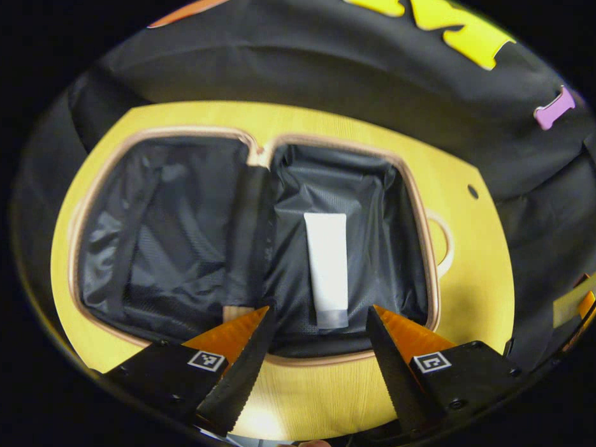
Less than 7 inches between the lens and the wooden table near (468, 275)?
no
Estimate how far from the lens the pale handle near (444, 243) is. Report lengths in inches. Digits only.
12.4
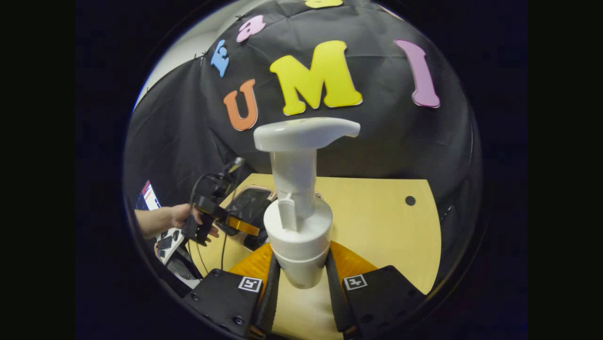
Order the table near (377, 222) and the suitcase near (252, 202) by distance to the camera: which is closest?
table
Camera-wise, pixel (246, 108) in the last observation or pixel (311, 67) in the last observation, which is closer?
pixel (311, 67) in the last observation
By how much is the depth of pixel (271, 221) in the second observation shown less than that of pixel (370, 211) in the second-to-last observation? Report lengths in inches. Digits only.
7.9
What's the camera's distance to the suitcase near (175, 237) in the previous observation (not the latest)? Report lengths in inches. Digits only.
7.4
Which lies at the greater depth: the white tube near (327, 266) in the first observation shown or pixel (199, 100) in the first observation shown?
pixel (199, 100) in the first observation shown
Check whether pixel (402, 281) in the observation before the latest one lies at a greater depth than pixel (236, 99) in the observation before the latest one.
no
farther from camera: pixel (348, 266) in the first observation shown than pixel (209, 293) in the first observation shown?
yes
